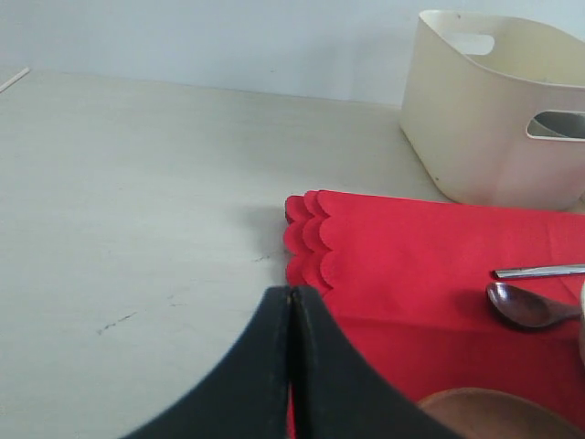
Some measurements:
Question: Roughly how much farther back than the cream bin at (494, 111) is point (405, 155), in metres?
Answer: 0.152 m

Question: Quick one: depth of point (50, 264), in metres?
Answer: 0.358 m

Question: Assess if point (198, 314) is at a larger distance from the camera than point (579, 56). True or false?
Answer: false

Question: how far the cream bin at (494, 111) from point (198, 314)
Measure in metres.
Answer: 0.307 m

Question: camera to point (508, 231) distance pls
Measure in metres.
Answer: 0.419 m

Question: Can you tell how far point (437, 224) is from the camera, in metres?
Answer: 0.410 m

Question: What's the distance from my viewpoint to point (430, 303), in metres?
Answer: 0.351 m

